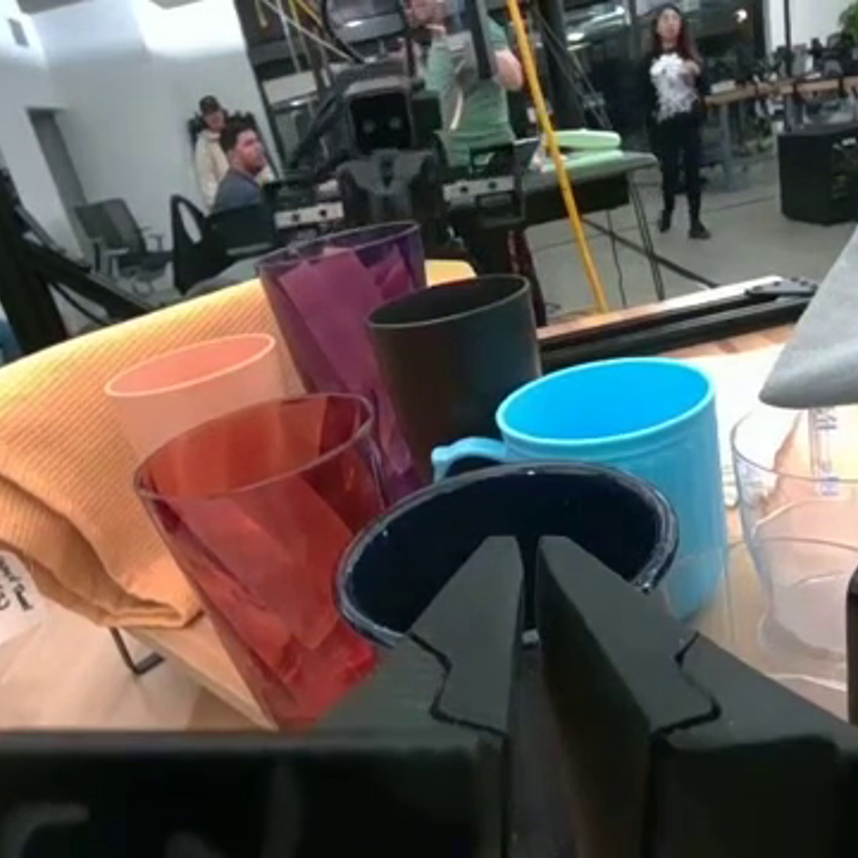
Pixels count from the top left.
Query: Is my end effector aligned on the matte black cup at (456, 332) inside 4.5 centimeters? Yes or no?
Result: Yes.
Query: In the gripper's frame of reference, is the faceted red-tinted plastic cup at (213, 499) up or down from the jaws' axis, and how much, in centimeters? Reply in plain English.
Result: The TCP, moving up or down in the gripper's own frame to center on the faceted red-tinted plastic cup at (213, 499), needs to go 5.3 centimeters down.
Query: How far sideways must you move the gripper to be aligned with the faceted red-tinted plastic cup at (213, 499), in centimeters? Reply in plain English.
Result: The horizontal offset in the image from the tool tip to the faceted red-tinted plastic cup at (213, 499) is 9.2 centimeters left.
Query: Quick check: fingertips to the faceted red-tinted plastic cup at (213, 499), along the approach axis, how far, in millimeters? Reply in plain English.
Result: The forward offset of the faceted red-tinted plastic cup at (213, 499) from the gripper's fingertips along the tool axis is 133 millimeters.
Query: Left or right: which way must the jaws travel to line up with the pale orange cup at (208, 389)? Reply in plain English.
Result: Compared with the jaws, the pale orange cup at (208, 389) is off to the left.
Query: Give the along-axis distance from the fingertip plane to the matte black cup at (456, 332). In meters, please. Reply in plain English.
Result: The remaining forward travel before the fingers are even with the matte black cup at (456, 332) is 0.225 meters.
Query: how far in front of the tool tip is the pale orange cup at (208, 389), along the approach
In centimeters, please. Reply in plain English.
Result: Counting only the direction the gripper points, the pale orange cup at (208, 389) is ahead of the jaw tips by 21.1 centimeters.
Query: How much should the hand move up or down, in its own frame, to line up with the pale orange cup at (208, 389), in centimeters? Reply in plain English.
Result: For the arm to point straight at the pale orange cup at (208, 389), its up/down shift in the gripper's frame is 4.0 centimeters down.
